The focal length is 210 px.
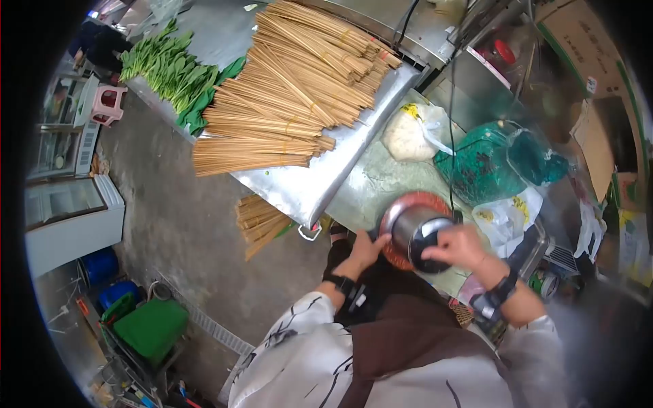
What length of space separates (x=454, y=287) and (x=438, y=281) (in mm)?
85

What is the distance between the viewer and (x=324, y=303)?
0.361 m

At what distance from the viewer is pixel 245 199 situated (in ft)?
2.877

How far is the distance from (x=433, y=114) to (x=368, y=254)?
1.674 ft

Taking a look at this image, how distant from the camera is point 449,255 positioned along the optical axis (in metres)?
0.334

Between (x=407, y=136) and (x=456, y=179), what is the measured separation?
20.2 cm

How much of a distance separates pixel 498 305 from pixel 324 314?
0.320m

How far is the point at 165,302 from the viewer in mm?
1406

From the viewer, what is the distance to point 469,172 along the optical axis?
20.31 inches

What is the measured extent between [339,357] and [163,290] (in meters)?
2.253

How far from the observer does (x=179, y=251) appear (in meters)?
1.275

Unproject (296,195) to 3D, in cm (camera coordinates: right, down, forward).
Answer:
(-14.2, -3.0, 57.4)

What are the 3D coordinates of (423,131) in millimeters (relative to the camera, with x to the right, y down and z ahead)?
(232, -228, 582)

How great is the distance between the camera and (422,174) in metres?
0.708

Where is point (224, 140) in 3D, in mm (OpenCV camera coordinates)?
(-366, -195, 528)

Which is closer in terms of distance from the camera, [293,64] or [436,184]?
[293,64]

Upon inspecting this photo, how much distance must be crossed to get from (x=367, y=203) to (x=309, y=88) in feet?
1.348

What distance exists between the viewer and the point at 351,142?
1.890ft

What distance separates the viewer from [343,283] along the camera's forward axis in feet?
1.330
